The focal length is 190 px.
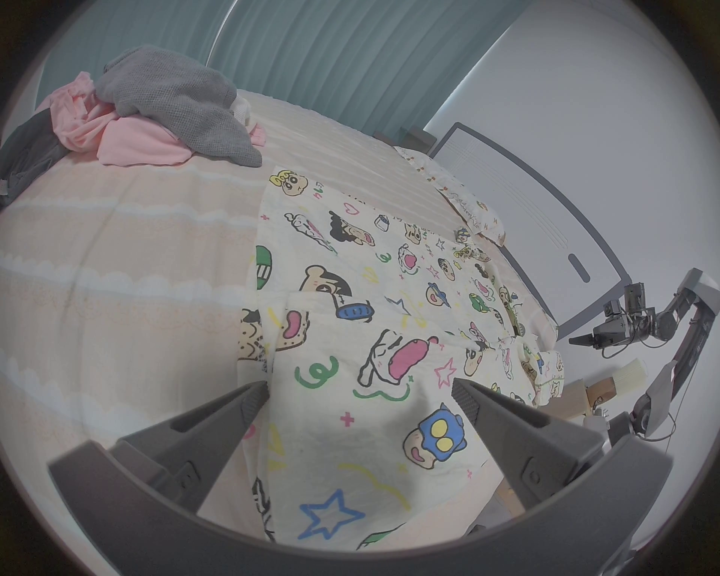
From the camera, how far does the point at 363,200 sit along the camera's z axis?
0.972 feet

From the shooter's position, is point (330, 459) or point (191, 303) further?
point (191, 303)

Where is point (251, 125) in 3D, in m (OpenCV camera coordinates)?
(-0.182, -0.276, 0.243)

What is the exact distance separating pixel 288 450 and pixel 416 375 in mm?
82

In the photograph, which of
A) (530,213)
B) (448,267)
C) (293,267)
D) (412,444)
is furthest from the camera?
(530,213)

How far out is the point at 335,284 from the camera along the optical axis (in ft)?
0.472

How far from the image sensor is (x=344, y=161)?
1.302 ft

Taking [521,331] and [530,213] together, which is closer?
[521,331]

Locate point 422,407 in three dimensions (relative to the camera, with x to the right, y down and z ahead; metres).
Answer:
(0.039, 0.073, 0.104)

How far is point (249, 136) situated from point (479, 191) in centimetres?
126.3

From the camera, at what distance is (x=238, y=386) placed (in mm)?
84

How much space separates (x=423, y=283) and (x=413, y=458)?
187mm

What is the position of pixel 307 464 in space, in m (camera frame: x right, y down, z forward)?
(-0.022, 0.074, 0.063)

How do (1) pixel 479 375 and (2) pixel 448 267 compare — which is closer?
(1) pixel 479 375

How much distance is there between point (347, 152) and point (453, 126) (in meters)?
1.307

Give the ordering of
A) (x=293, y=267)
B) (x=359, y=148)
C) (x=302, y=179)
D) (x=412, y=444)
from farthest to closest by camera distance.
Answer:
(x=359, y=148) > (x=302, y=179) > (x=293, y=267) > (x=412, y=444)

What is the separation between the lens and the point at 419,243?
1.016 ft

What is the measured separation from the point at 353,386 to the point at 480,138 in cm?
160.8

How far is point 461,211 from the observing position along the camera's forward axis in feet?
2.331

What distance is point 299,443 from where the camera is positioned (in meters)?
0.068

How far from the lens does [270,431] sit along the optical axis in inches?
2.67

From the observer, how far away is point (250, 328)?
10.6cm
